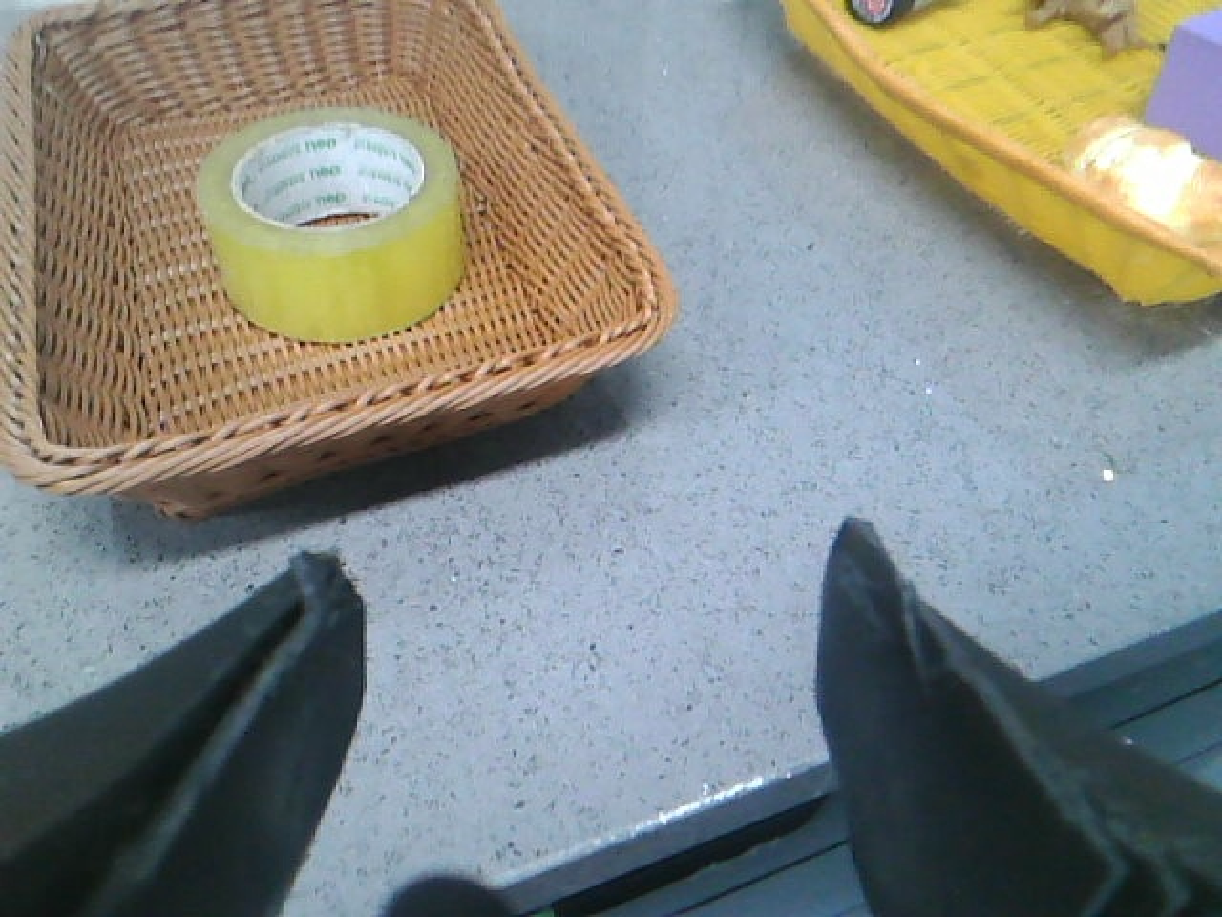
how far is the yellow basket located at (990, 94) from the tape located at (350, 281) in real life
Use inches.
16.5 inches
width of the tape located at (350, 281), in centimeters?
10.2 centimeters
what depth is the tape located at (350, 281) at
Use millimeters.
386 millimeters
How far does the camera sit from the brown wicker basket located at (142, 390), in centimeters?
39.0 centimeters
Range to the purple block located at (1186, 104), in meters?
0.540 meters
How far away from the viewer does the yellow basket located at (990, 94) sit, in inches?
23.0 inches
